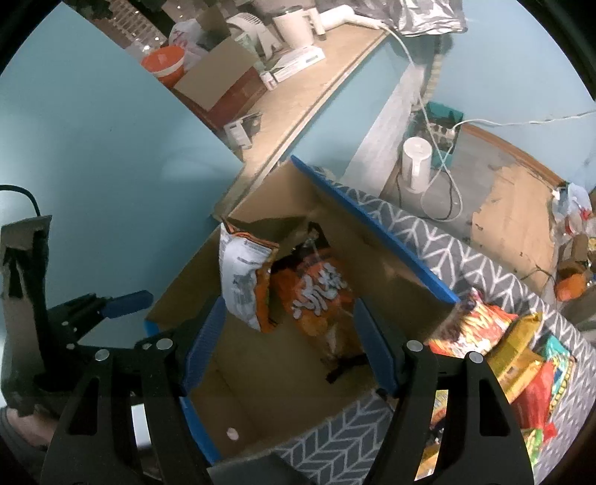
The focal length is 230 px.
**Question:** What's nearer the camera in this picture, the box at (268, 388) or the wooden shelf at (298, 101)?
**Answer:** The box is closest.

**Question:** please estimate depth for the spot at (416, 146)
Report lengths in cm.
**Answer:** About 73.5 centimetres.

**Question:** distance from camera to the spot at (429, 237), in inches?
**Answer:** 9.7 inches.

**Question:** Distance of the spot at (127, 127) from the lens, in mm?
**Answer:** Somewhere near 204 millimetres.

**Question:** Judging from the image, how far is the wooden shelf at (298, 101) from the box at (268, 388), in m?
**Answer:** I'd say 0.484 metres.

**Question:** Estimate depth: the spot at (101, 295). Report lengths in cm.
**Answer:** 27.2 centimetres, roughly.

